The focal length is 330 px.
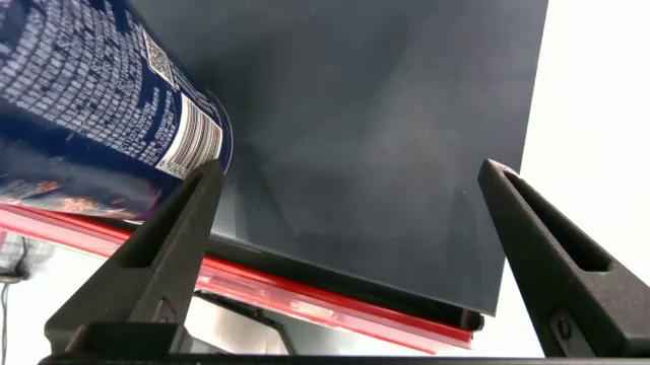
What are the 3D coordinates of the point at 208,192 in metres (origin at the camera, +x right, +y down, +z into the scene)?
(-0.037, 0.003, 0.108)

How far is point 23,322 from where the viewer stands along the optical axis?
1063 mm

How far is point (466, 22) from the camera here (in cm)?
15.0

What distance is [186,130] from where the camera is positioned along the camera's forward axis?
0.108m

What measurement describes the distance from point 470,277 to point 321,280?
2.31 inches

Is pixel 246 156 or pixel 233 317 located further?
pixel 233 317

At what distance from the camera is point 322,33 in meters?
0.153

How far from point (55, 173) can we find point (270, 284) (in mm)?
90

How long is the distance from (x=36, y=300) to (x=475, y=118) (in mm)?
1426

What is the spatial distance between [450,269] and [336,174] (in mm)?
58

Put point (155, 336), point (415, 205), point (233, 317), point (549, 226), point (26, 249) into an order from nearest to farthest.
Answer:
point (155, 336)
point (549, 226)
point (415, 205)
point (233, 317)
point (26, 249)

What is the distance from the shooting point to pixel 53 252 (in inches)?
43.23

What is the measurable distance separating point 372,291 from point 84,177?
0.107m

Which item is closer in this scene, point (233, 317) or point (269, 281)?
point (269, 281)

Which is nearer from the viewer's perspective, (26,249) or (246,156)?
(246,156)

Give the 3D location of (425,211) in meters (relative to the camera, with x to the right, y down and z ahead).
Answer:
(0.041, 0.011, 0.132)

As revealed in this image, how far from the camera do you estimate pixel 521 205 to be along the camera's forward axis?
94mm

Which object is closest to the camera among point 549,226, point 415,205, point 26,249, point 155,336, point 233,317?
point 155,336

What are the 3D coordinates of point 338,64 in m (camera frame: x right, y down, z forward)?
(0.007, -0.054, 0.149)

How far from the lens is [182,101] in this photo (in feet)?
0.344

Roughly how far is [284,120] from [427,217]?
0.072m

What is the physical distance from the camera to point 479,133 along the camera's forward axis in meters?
0.137

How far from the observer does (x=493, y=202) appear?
0.364 ft
